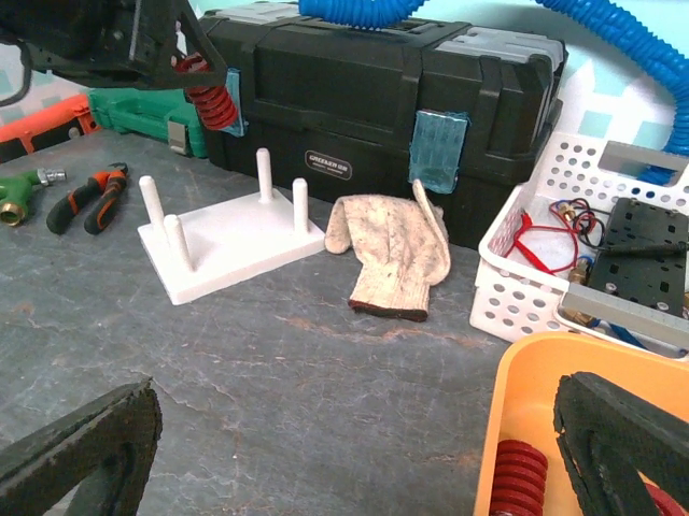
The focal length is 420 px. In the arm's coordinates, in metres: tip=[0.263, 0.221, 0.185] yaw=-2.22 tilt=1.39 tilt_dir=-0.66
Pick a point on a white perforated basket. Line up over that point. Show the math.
White perforated basket: at (518, 298)
Going straight down, the gripper lands: below the picture
Gap right in the picture ≈ 0.130 m
Gap up in the picture ≈ 0.169 m
Picture right, in the arm's axes = (cos(yaw), sin(yaw)) = (cos(-2.22), sin(-2.22)) = (-0.605, -0.797)
Picture up, in the arm's axes = (-sin(yaw), cos(yaw)) = (0.797, -0.605)
Move = gap right × picture right + gap up × picture up = 0.130 × (-0.605, -0.797) + 0.169 × (0.797, -0.605) = (0.056, -0.206) m
New position = tip + move = (0.263, 0.221) + (0.056, -0.206) = (0.319, 0.015) m
Length of the move = √(0.056² + (-0.206)²) = 0.213 m
Lined up to begin with (within 0.02 m)? 0.213 ≥ 0.02, so no
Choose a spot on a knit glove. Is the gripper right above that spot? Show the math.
Knit glove: at (395, 235)
Going straight down, the gripper lands: below the picture
Gap right in the picture ≈ 0.049 m
Gap up in the picture ≈ 0.250 m
Picture right, in the arm's axes = (cos(yaw), sin(yaw)) = (cos(-2.22), sin(-2.22)) = (-0.605, -0.797)
Picture up, in the arm's axes = (-sin(yaw), cos(yaw)) = (0.797, -0.605)
Move = gap right × picture right + gap up × picture up = 0.049 × (-0.605, -0.797) + 0.250 × (0.797, -0.605) = (0.170, -0.190) m
New position = tip + move = (0.263, 0.221) + (0.170, -0.190) = (0.433, 0.031) m
Length of the move = √(0.170² + (-0.190)²) = 0.255 m
Lined up (within 0.02 m)? 0.255 ≥ 0.02, so no
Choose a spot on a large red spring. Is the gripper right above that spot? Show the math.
Large red spring: at (216, 110)
Going straight down, the gripper lands: below the picture
Gap right in the picture ≈ -0.095 m
Gap up in the picture ≈ 0.256 m
Picture right, in the arm's axes = (cos(yaw), sin(yaw)) = (cos(-2.22), sin(-2.22)) = (-0.605, -0.797)
Picture up, in the arm's axes = (-sin(yaw), cos(yaw)) = (0.797, -0.605)
Move = gap right × picture right + gap up × picture up = -0.095 × (-0.605, -0.797) + 0.256 × (0.797, -0.605) = (0.262, -0.079) m
New position = tip + move = (0.263, 0.221) + (0.262, -0.079) = (0.525, 0.142) m
Length of the move = √(0.262² + (-0.079)²) = 0.274 m
Lined up (within 0.02 m)? 0.274 ≥ 0.02, so no
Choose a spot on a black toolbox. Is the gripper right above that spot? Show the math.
Black toolbox: at (355, 110)
Going straight down, the gripper lands: below the picture
Gap right in the picture ≈ 0.011 m
Gap up in the picture ≈ 0.350 m
Picture right, in the arm's axes = (cos(yaw), sin(yaw)) = (cos(-2.22), sin(-2.22)) = (-0.605, -0.797)
Picture up, in the arm's axes = (-sin(yaw), cos(yaw)) = (0.797, -0.605)
Move = gap right × picture right + gap up × picture up = 0.011 × (-0.605, -0.797) + 0.350 × (0.797, -0.605) = (0.272, -0.221) m
New position = tip + move = (0.263, 0.221) + (0.272, -0.221) = (0.535, 0.000) m
Length of the move = √(0.272² + (-0.221)²) = 0.350 m
Lined up (within 0.02 m)? 0.350 ≥ 0.02, so no
